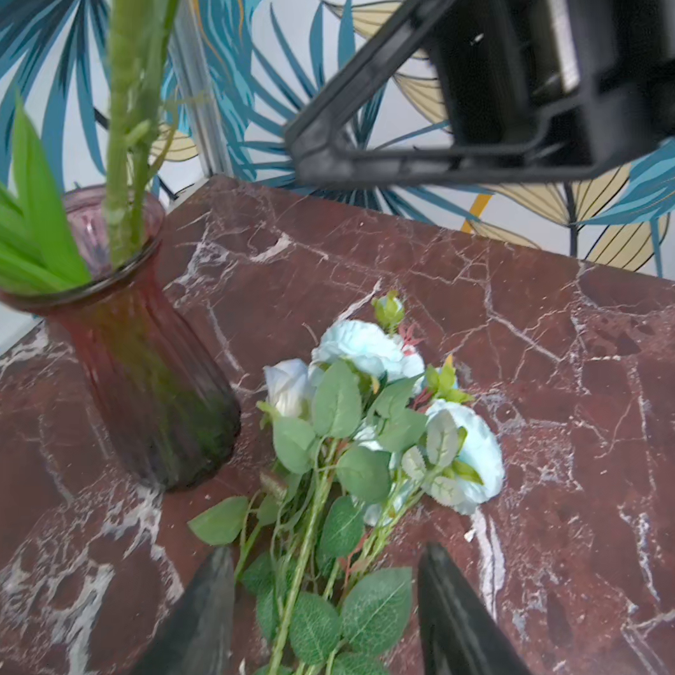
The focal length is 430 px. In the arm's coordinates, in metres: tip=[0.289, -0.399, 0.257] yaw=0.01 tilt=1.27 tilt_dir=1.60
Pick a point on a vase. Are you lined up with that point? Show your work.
Vase: at (157, 383)
Where the gripper would land if it went straight down: below the picture
Offset right in the picture: about -0.120 m
Offset up in the picture: about 0.145 m
Picture right, in the arm's axes = (cos(yaw), sin(yaw)) = (cos(0.01), sin(0.01)) = (1.000, 0.010)
Picture up, in the arm's axes = (-sin(yaw), cos(yaw)) = (-0.010, 1.000)
Move = offset right * picture right + offset up * picture up = -0.120 * (1.000, 0.010) + 0.145 * (-0.010, 1.000) = (-0.121, 0.144) m
New position = tip + move = (0.289, -0.399) + (-0.121, 0.144) = (0.168, -0.255) m
Length of the move = sqrt((-0.121)^2 + 0.144^2) = 0.188 m
Lined up (within 0.02 m)? 0.188 >= 0.02, so no
